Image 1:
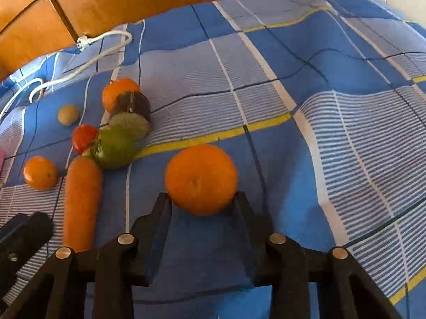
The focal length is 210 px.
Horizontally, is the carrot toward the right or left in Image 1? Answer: left
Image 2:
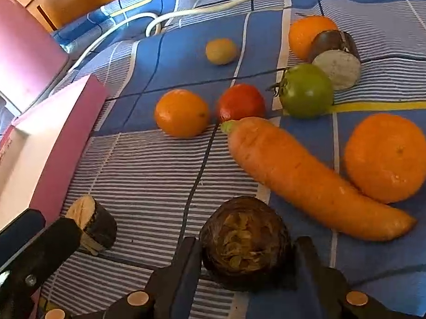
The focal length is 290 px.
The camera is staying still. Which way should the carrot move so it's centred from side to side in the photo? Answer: left
